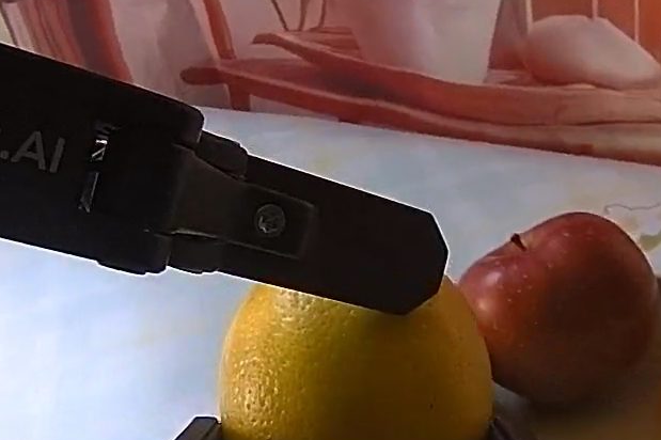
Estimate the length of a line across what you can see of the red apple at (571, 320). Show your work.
Real size ≈ 6.0 cm
Opposite edges: (530, 227), (603, 393)
Apparent size = sqrt((603 - 530)^2 + (393 - 227)^2) = 181 px
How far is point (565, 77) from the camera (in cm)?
48.8
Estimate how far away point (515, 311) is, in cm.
24.4
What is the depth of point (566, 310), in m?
0.238
